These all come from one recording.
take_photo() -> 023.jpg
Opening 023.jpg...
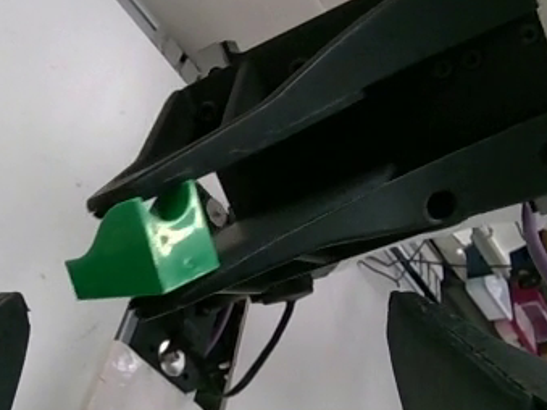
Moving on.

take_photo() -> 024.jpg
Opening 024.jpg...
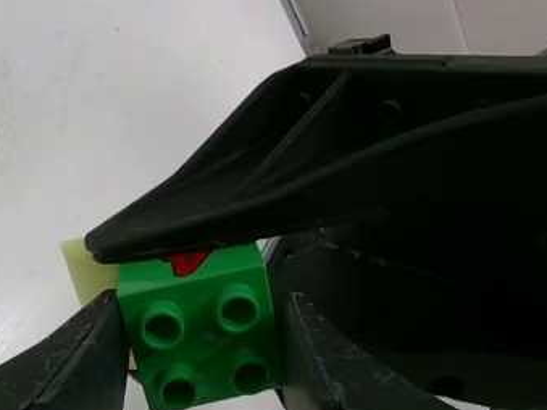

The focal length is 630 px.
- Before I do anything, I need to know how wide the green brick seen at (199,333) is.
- 1.2 inches
